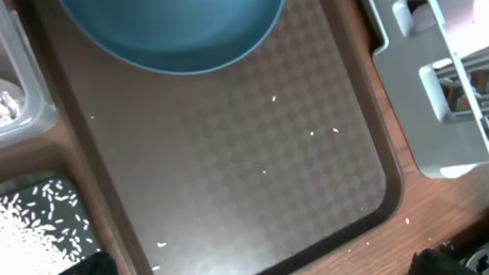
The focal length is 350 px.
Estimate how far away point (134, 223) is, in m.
0.324
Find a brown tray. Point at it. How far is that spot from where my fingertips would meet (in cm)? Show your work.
Where the fingertips would meet: at (259, 269), depth ≈ 9.5 cm
Brown tray: at (246, 168), depth ≈ 35.6 cm
Forward = object depth - fingertip depth = 35.6 - 9.5 = 26.1 cm
Right of the fingertips ≈ -1.6 cm
Down from the fingertips ≈ -1.1 cm
Total distance = √(forward² + right² + down²) = √(26.1² + (-1.6)² + (-1.1)²) = 26.2 cm
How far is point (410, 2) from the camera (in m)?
0.353
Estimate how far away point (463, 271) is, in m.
0.078
